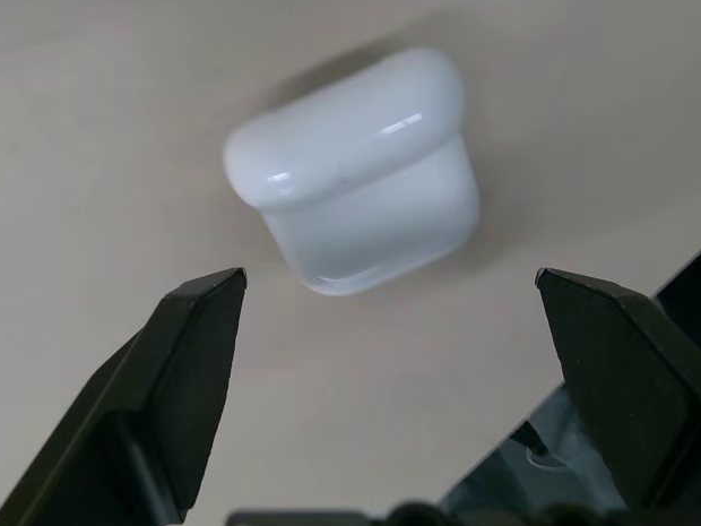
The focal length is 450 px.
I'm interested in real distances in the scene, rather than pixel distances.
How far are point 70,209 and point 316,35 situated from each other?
6.9cm

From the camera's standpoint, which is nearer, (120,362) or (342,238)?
(120,362)

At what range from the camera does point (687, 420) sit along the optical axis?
61mm

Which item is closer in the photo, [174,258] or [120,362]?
[120,362]

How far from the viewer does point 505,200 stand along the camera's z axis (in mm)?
111

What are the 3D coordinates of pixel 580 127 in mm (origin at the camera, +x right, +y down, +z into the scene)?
(56, -33, 107)

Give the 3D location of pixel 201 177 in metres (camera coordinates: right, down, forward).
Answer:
(-0.034, -0.020, 0.101)

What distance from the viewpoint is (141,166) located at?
0.327 ft

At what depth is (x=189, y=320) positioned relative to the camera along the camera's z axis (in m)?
0.072

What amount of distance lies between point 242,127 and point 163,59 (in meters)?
0.021

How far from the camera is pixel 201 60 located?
93 mm

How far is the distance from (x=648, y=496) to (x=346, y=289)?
7.0cm

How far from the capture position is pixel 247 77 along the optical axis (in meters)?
0.095

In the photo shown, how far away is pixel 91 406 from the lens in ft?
0.202

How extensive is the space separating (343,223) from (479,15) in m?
0.054

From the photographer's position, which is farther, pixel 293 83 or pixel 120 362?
pixel 293 83

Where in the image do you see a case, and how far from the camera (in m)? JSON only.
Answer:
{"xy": [355, 171], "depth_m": 0.098}

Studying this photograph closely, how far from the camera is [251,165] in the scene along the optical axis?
9.2 centimetres
